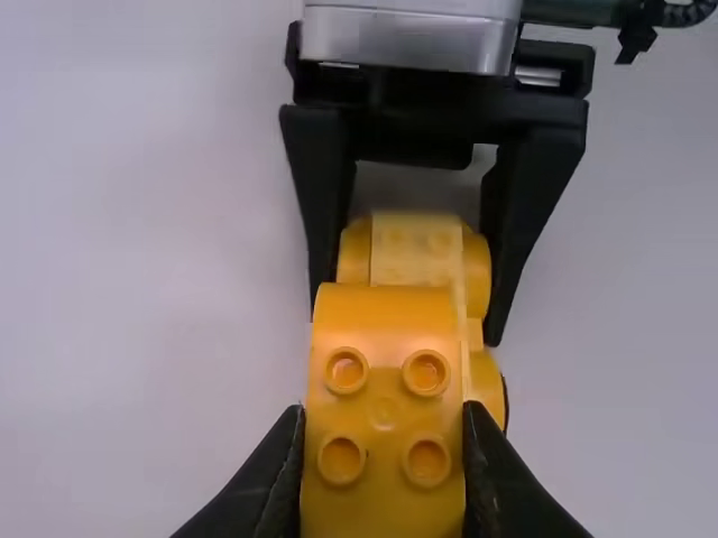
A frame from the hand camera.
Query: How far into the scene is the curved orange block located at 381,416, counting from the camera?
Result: 3 inches
